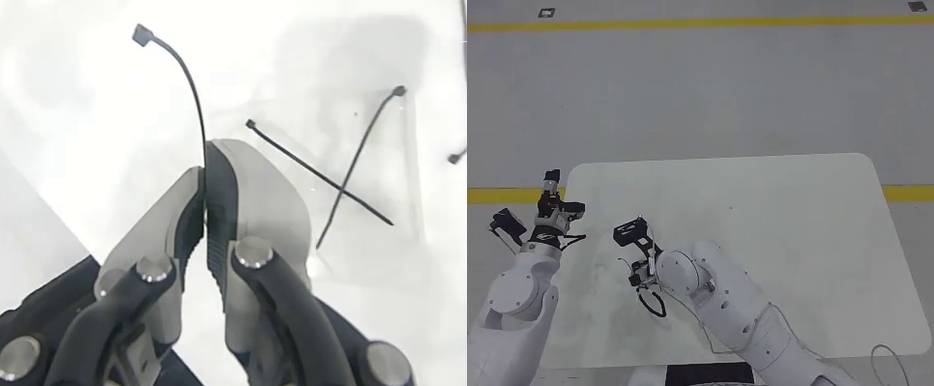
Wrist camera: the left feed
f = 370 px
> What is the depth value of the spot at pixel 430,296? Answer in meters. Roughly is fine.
Around 0.21 meters.
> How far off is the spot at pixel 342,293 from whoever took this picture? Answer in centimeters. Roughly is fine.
Estimated at 23 centimeters.
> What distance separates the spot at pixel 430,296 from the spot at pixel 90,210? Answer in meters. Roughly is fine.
Best guess: 0.24 meters.
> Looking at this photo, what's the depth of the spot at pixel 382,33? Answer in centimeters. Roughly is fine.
Roughly 18 centimeters from the viewpoint.
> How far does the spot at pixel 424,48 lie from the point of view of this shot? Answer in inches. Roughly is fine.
Somewhere near 7 inches.
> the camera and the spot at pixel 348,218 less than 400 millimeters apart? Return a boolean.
true
